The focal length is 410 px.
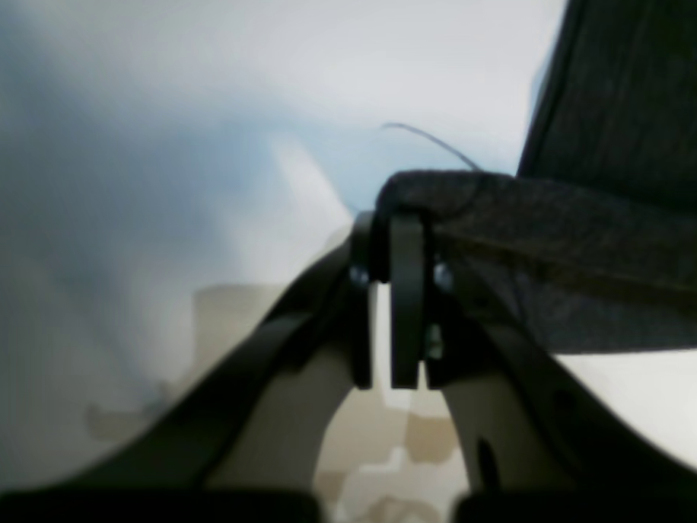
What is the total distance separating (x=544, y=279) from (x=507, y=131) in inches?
2.43

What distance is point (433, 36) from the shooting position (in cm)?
17.0

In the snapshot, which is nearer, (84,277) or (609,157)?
(609,157)

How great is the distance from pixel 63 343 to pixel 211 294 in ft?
0.279

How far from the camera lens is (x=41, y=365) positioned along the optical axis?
0.225 m

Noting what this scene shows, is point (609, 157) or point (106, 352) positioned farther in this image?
point (106, 352)

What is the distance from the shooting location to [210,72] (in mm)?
199

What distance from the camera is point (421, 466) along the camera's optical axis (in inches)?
6.81

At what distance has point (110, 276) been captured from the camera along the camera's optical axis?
21.4 cm

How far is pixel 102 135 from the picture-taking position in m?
0.215

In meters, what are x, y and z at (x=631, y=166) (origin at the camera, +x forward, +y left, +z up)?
(0.148, -0.109, 0.037)

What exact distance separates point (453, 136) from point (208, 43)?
4.83 inches

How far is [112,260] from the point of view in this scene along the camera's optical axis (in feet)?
0.699

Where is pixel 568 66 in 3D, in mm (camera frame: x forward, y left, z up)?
(154, -87, 77)

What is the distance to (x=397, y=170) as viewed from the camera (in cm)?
17.5

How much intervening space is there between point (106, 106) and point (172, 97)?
0.118 ft

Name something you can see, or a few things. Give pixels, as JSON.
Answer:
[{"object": "loose thread", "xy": [431, 141]}]
